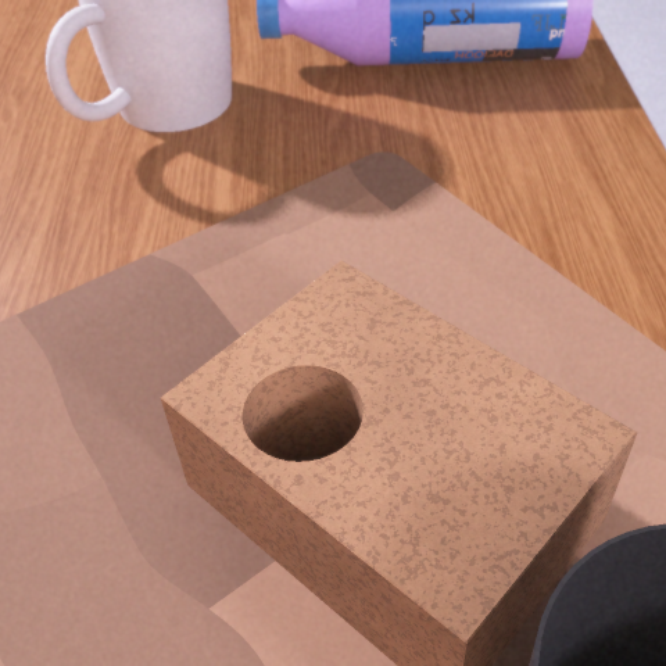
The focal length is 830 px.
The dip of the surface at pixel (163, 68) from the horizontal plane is 86 degrees.
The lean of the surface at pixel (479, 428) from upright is 90 degrees.
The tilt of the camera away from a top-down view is 43 degrees.
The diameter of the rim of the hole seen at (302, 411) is 0.040 meters.
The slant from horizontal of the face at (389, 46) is 75 degrees.
